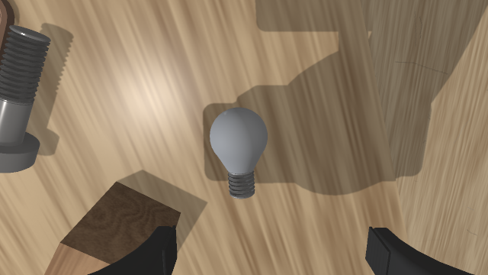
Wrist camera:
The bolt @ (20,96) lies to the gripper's left.
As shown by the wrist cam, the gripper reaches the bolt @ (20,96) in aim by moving up.
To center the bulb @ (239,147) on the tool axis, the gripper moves 12 millimetres to the left and 23 millimetres up.
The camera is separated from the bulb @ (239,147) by 137 millimetres.
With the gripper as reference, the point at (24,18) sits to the left.
